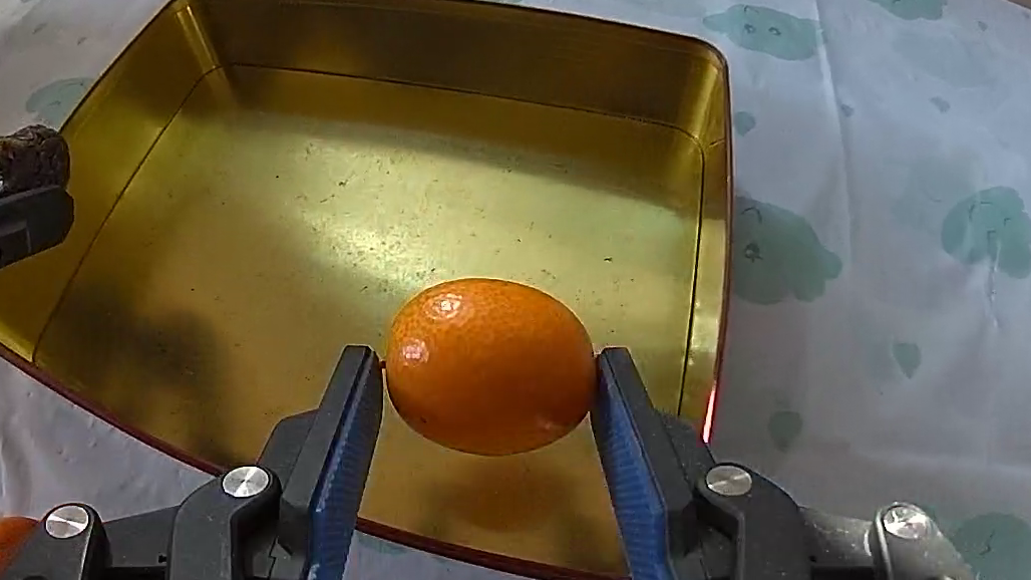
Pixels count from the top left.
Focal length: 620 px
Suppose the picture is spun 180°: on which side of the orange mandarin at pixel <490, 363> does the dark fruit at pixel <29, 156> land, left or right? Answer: Right.
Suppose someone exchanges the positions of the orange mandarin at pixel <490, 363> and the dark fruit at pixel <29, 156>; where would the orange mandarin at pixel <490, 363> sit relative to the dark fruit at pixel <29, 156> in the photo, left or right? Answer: Left.
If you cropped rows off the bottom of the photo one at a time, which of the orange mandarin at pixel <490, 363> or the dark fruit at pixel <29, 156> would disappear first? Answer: The orange mandarin.
